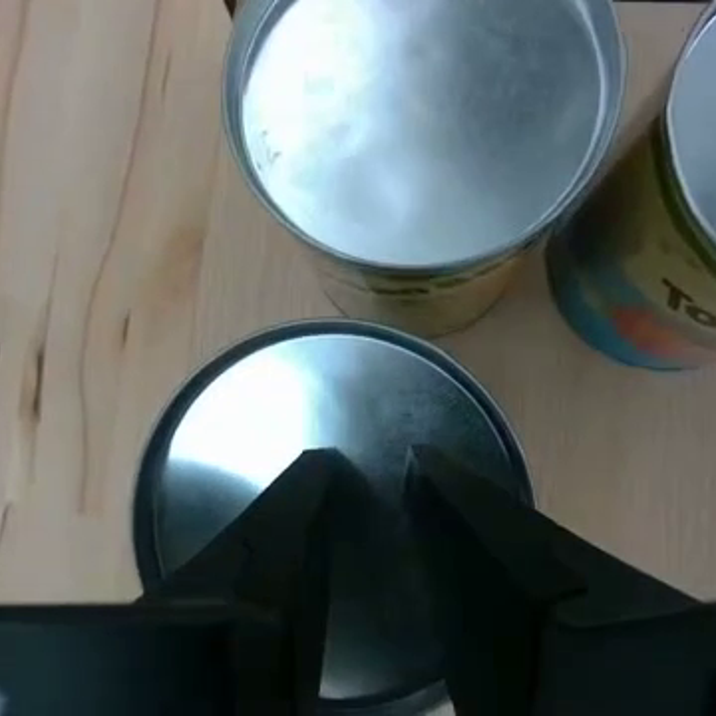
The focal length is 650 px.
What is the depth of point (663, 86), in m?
0.12
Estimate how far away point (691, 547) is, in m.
0.21
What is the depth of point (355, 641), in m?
0.10
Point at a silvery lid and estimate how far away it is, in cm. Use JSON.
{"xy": [331, 384], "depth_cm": 11.0}
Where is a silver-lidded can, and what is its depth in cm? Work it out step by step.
Location: (424, 110)
Edges: (241, 168), (597, 168)
Apparent span = 597 - 241 = 356 px
Real span ≈ 6.1 cm
Distance = focal length * real span / apparent span = 650 * 6.1 / 356 = 11.1 cm
